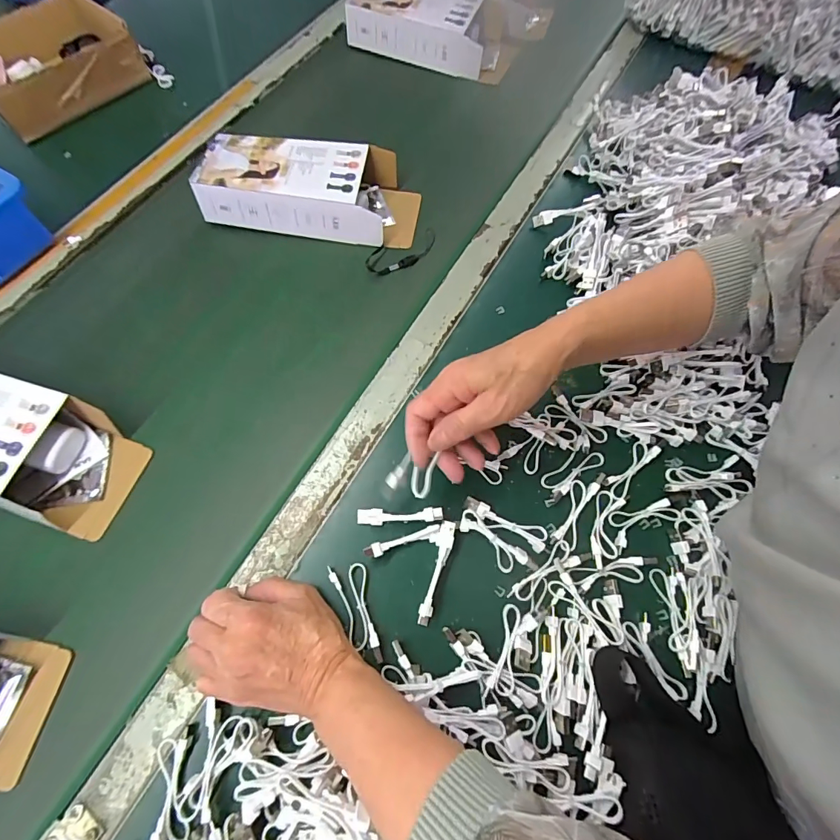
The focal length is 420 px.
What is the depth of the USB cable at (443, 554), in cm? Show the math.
Edges: (447, 521), (418, 623)
Real size ≈ 8.9 cm
Size in the image = √((447 − 418)² + (623 − 521)²) = 106 px
Distance from the camera = focal length × real size ÷ size in the image = 420 × 8.9 ÷ 106 = 35.3 cm
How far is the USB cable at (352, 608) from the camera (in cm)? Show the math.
Edges: (359, 562), (378, 667)
Real size ≈ 8.6 cm
Size in the image = √((378 − 359)² + (667 − 562)²) = 107 px
Distance from the camera = focal length × real size ÷ size in the image = 420 × 8.6 ÷ 107 = 33.8 cm
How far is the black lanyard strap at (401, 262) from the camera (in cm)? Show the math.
Edges: (365, 265), (435, 242)
Real size ≈ 8.8 cm
Size in the image = √((435 − 365)² + (265 − 242)²) = 74 px
Distance from the camera = focal length × real size ÷ size in the image = 420 × 8.8 ÷ 74 = 49.9 cm
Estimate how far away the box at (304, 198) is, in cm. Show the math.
Edges: (190, 174), (419, 203)
Real size ≈ 28.2 cm
Size in the image = √((419 − 190)² + (203 − 174)²) = 231 px
Distance from the camera = focal length × real size ÷ size in the image = 420 × 28.2 ÷ 231 = 51.3 cm
